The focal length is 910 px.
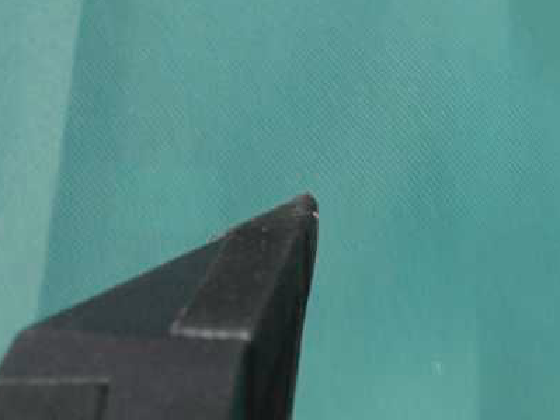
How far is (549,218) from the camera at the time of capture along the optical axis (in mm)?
259

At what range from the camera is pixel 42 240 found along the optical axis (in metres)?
0.245

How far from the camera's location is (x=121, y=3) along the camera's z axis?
26.2 centimetres

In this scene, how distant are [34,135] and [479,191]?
0.125 m

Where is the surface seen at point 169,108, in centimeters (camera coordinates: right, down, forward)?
(-3.1, -2.8, 25.6)

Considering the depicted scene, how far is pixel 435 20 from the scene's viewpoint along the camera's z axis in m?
0.269

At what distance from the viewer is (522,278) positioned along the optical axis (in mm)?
254

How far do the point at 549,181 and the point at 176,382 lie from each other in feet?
0.663

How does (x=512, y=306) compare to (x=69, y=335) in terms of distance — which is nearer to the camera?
(x=69, y=335)

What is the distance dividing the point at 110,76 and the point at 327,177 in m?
0.067

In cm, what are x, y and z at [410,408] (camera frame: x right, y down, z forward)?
(3.5, 5.3, 24.4)

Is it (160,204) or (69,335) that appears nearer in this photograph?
(69,335)

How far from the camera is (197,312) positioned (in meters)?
0.095

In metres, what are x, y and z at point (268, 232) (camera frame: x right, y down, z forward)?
(-0.002, 0.003, 0.124)

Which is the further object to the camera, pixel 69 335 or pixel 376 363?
pixel 376 363

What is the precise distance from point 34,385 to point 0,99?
0.187 m

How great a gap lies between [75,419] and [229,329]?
0.065ft

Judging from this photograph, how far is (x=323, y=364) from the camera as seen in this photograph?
0.245 metres

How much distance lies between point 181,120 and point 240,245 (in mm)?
143

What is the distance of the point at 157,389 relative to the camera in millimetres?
79

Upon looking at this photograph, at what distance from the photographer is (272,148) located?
0.256 m
